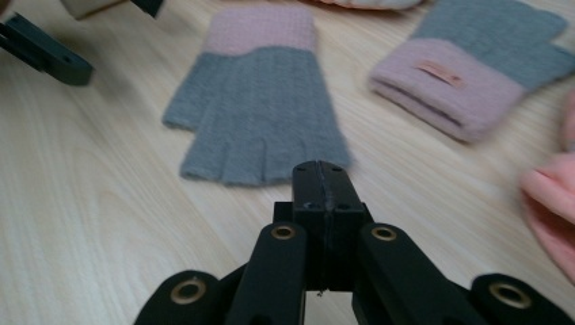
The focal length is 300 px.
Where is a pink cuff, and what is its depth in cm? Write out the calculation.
Position in the image: (262, 30)
Edge pixels: (208, 32), (312, 27)
Span in pixels = √((312 - 208)² + (32 - 27)²) = 104 px
Real span ≈ 8.7 cm
Depth = focal length · real span / span in pixels = 300 · 8.7 / 104 = 25.1 cm
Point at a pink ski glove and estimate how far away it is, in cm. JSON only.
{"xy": [552, 203], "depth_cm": 11.9}
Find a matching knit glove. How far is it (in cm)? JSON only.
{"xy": [467, 75], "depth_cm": 17.9}
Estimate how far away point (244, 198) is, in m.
0.161
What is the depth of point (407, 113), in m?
0.188
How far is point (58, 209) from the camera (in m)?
0.163
